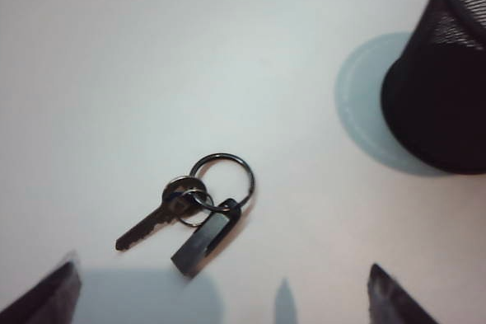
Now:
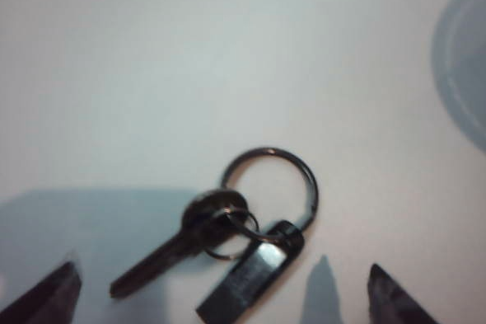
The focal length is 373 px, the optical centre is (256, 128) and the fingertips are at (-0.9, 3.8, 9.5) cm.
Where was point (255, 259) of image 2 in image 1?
[210, 223]
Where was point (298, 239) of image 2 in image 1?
[237, 209]
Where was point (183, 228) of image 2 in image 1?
[163, 202]
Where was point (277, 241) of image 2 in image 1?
[223, 211]
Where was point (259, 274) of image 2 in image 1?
[212, 232]
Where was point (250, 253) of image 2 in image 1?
[207, 220]
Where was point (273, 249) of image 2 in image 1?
[221, 216]
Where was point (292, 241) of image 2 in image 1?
[233, 211]
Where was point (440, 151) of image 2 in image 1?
[339, 156]
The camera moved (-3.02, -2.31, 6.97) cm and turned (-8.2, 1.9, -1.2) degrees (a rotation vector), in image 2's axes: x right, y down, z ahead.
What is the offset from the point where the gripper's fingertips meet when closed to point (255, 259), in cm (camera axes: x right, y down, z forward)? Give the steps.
Match in image 1: (210, 223)
Lens distortion: small
With the camera's turn undone = (210, 223) rotated by (8.2, -1.9, 1.2) degrees = (197, 167)
Parallax in y = 167 - 259 = -92 px
Pixels from centre = 167 - 128 = 39 px
Depth = (focal length * move down - pixels from centre * move ahead) / parallax = (373 * (-2.31) - 39 * 6.97) / (-92) = (-861.63 - 271.83) / (-92) = -1133.46 / (-92) = 12.3 cm
Right of the camera = (x - centre x) * depth / focal length = (255 - 256) * 12.3 / 373 = 0.0 cm
Down from the camera = (y - centre y) * depth / focal length = (259 - 128) * 12.3 / 373 = 4.3 cm
From the fingertips = (right, down, depth) - fingertips = (0.0, 4.3, 12.3) - (-0.9, 3.8, 9.5) = (0.9, 0.5, 2.8) cm
Between the fingers? no
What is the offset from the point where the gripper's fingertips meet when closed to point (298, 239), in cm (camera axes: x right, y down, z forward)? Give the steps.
Match in image 1: (237, 209)
Lens distortion: small
With the camera's turn undone = (237, 209) rotated by (8.2, -1.9, 1.2) degrees = (224, 154)
Parallax in y = 154 - 239 = -85 px
Pixels from centre = 154 - 128 = 26 px
Depth = (focal length * move down - pixels from centre * move ahead) / parallax = (373 * (-2.31) - 26 * 6.97) / (-85) = (-861.63 - 181.22) / (-85) = -1042.85 / (-85) = 12.3 cm
Right of the camera = (x - centre x) * depth / focal length = (298 - 256) * 12.3 / 373 = 1.4 cm
Down from the camera = (y - centre y) * depth / focal length = (239 - 128) * 12.3 / 373 = 3.7 cm
From the fingertips = (right, down, depth) - fingertips = (1.4, 3.7, 12.3) - (-0.9, 3.8, 9.5) = (2.3, -0.1, 2.8) cm
Between the fingers? no
